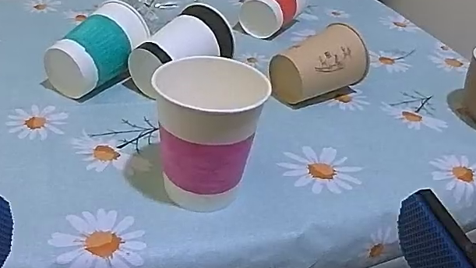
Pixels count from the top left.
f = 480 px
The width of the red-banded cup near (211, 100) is 61 millimetres.
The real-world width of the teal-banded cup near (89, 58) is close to 64 millimetres.
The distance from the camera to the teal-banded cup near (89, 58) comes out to 427 millimetres.
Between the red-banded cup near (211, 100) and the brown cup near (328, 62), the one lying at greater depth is the brown cup.
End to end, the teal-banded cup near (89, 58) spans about 111 millimetres.
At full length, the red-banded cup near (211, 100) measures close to 104 millimetres.
